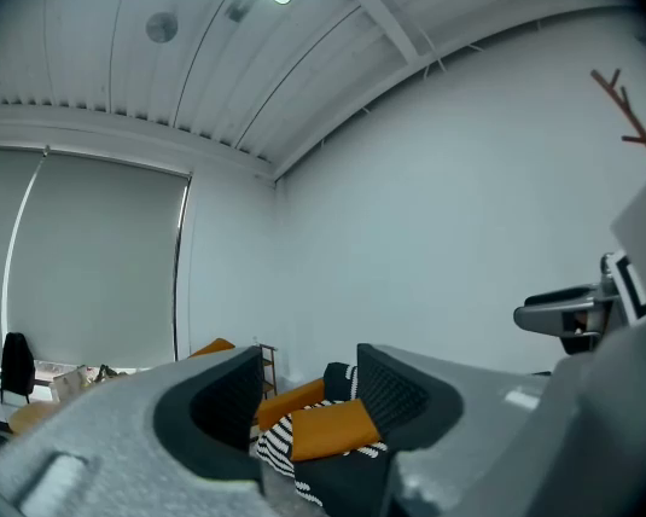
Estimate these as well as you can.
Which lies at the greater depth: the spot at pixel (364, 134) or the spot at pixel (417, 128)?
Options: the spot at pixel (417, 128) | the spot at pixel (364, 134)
the spot at pixel (364, 134)
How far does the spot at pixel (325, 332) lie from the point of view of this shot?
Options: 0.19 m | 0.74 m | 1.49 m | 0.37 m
1.49 m
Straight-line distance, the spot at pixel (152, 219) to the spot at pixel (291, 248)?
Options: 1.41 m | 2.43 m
1.41 m
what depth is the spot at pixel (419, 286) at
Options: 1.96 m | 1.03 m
1.03 m
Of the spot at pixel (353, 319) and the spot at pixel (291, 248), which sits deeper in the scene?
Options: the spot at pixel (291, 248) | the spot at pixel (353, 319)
the spot at pixel (291, 248)
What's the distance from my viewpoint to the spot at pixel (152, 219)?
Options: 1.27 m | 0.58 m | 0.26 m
1.27 m
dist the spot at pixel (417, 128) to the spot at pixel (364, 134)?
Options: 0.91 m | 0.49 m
0.49 m
